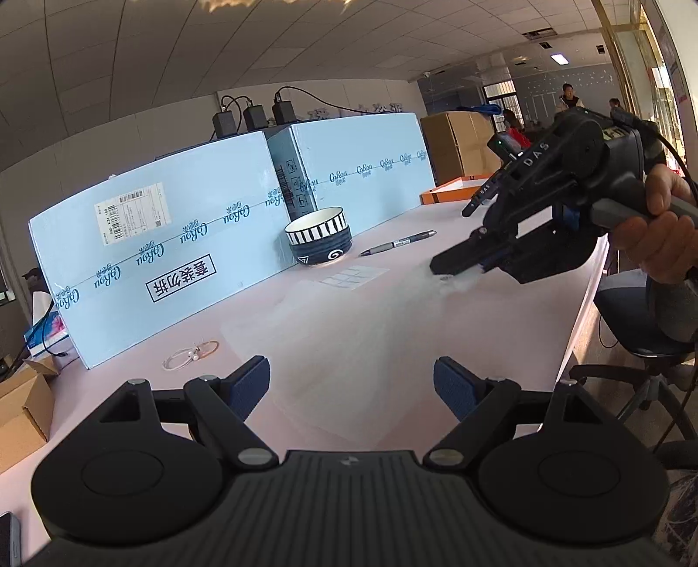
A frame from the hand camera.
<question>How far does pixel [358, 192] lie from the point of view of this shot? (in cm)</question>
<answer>75.3cm</answer>
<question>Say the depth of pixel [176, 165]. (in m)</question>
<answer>0.488m</answer>
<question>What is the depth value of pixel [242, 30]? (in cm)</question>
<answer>241.0cm</answer>
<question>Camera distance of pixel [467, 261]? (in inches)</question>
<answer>7.5in</answer>
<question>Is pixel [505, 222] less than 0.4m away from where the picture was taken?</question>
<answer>Yes</answer>
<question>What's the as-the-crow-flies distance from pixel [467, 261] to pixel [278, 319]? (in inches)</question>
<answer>10.6in</answer>
